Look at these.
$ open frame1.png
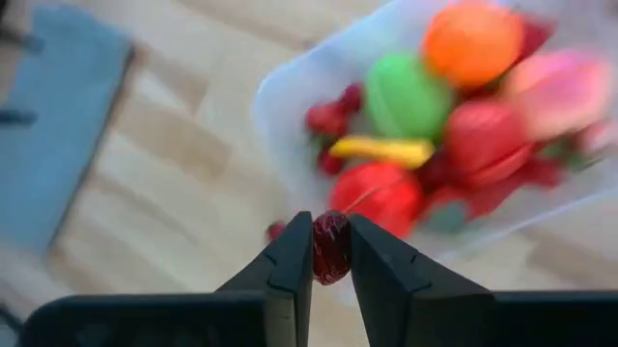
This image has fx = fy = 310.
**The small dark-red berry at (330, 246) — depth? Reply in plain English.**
The depth is 98 mm.

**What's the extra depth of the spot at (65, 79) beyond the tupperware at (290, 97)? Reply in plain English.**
The gap is 64 mm.

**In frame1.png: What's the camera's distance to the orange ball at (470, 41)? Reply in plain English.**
176 mm.

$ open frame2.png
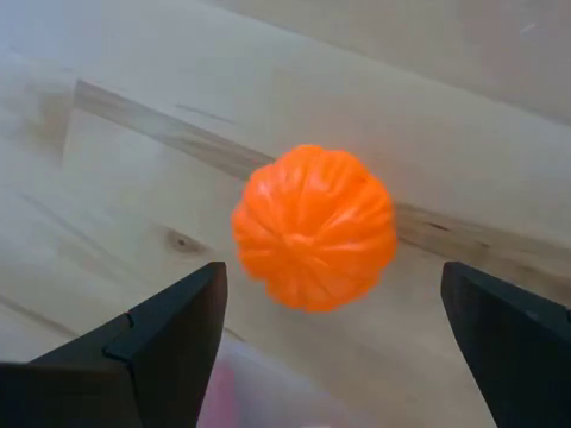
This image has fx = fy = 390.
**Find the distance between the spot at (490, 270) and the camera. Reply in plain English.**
It's roughly 131 mm from the lens.

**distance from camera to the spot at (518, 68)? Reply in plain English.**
It's roughly 119 mm from the lens.

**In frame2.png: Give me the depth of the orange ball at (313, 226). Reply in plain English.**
I'd estimate 112 mm.

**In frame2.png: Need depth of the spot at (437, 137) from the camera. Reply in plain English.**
Its depth is about 130 mm.

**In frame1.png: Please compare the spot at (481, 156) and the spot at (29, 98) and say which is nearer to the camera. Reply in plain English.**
the spot at (481, 156)

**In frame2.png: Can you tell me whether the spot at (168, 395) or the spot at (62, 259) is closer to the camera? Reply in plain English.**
It's the spot at (168, 395).

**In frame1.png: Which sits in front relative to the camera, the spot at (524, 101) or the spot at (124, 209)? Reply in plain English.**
That would be the spot at (524, 101).

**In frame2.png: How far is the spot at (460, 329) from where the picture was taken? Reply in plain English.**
It's about 95 mm away.

